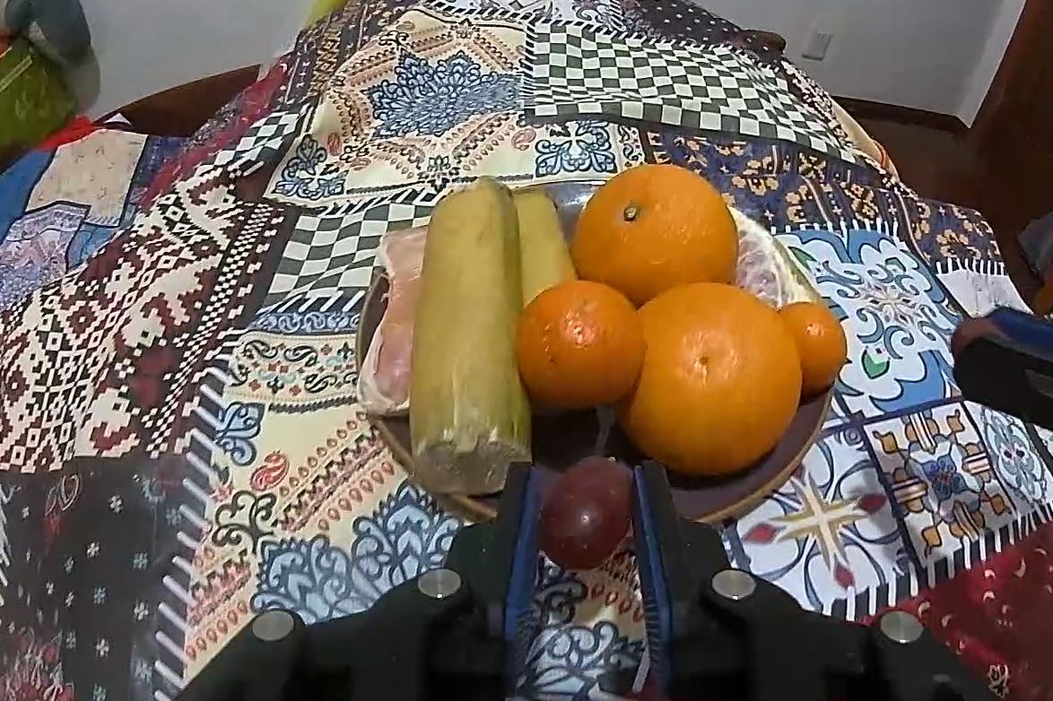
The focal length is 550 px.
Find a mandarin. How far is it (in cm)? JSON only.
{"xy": [720, 382], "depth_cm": 15.8}
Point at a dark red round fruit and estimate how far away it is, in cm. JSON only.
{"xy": [586, 507], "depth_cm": 11.2}
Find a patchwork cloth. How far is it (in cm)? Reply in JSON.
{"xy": [137, 427], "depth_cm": 16.0}
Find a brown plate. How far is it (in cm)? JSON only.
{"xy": [566, 439], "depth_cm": 19.1}
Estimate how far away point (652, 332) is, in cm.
16.8
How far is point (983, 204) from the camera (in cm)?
151.9
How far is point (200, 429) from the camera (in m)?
0.17
